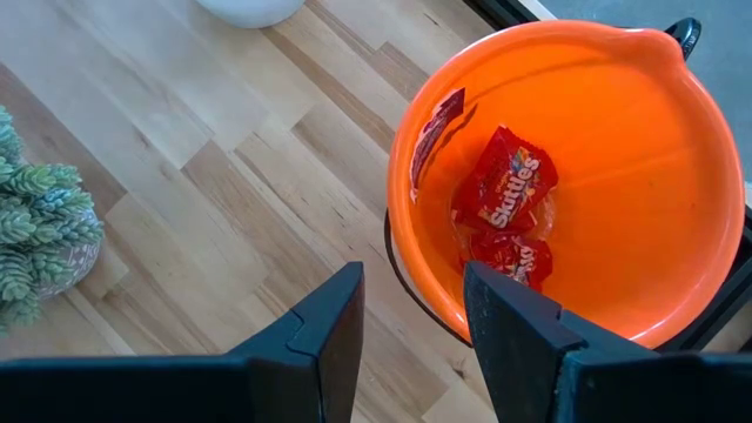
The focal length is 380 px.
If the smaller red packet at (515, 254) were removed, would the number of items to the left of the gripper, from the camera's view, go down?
No
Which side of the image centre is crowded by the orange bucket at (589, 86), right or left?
Right
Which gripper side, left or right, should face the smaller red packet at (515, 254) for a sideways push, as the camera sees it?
Right
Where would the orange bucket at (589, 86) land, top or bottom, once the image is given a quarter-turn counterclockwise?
Top
